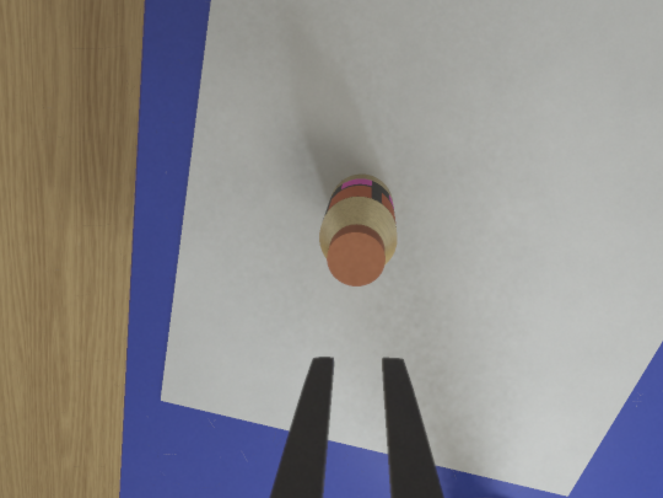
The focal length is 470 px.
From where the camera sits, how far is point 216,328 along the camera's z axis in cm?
38.0

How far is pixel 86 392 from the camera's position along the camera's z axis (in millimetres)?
1234

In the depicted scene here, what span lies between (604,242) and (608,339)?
8.3cm

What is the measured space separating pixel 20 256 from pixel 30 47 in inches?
17.93

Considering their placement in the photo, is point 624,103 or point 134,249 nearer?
point 624,103

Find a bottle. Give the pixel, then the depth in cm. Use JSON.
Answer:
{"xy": [359, 230], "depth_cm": 23.6}

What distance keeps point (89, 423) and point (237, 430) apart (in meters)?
1.063

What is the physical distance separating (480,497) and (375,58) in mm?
390

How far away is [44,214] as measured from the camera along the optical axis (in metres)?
1.059

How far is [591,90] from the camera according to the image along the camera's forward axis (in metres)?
0.291

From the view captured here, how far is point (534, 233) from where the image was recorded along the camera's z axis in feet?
1.075

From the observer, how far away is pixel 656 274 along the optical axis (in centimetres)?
33.1

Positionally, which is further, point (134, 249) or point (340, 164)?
point (134, 249)

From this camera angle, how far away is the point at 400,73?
29.8cm

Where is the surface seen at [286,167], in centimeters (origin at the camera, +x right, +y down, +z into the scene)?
(-3.1, -5.6, 32.7)

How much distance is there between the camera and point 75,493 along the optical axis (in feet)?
4.512

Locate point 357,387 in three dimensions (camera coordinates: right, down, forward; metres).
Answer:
(0.022, 0.116, 0.390)
